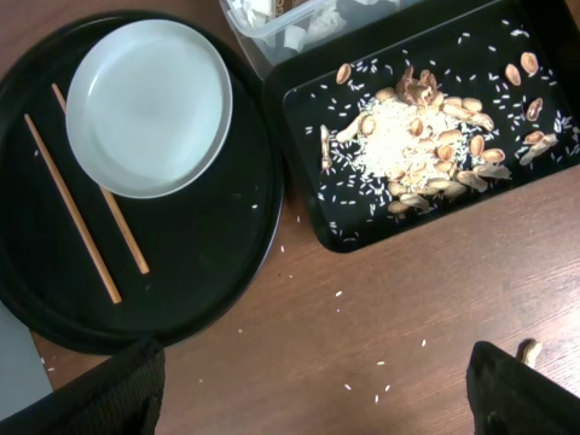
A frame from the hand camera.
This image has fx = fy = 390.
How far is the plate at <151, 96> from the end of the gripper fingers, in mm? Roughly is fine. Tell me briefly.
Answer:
Close to 407 mm.
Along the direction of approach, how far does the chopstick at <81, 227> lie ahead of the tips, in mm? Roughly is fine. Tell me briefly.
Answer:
308 mm more.
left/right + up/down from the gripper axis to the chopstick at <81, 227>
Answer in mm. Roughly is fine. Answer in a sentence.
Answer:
Move the gripper 254 mm to the left and 116 mm down.
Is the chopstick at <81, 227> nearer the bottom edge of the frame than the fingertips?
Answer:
No.
